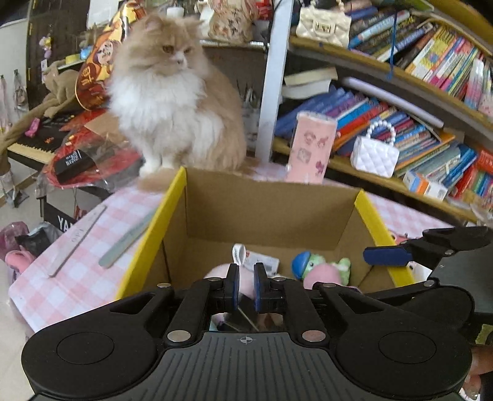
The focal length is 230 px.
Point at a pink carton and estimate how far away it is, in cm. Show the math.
Location: (311, 148)
Edge pixels: (291, 145), (330, 153)
Span in the image = √((330 - 291)² + (153 - 145)²) = 40 px
Physical span ≈ 8.1 cm
Depth = focal length × physical span / span in the image = 230 × 8.1 / 40 = 46.6 cm
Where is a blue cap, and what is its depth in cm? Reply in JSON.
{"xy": [301, 265], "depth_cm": 27.6}
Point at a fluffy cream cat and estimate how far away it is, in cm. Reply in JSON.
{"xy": [173, 102], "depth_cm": 34.6}
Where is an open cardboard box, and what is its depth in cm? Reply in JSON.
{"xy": [268, 210], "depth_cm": 30.2}
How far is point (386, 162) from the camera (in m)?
0.507
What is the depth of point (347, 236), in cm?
30.5
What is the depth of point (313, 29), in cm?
37.7
